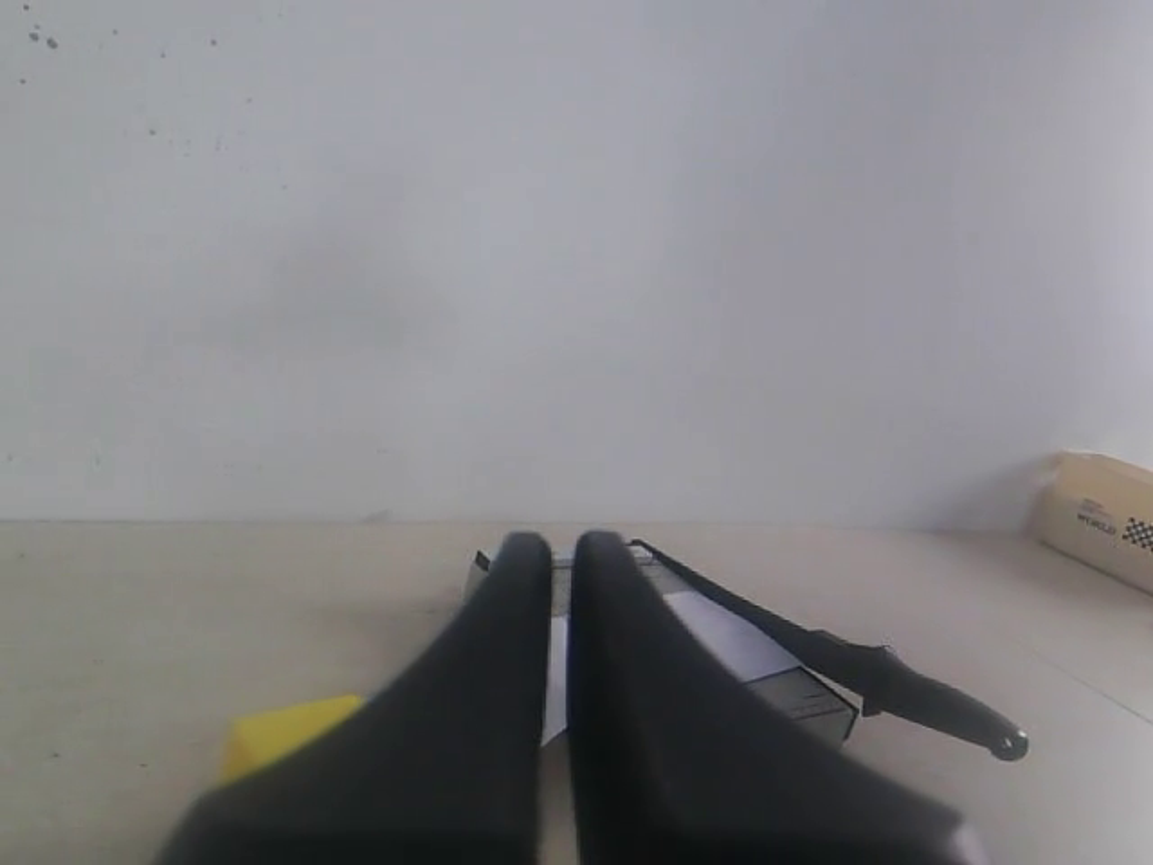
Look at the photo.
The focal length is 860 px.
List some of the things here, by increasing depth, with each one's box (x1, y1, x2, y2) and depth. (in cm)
yellow block: [220, 696, 362, 784]; 37.1 cm
black knife: [631, 539, 1029, 760]; 58.0 cm
cardboard box: [467, 546, 858, 746]; 60.1 cm
cardboard box: [1036, 452, 1153, 593]; 127.0 cm

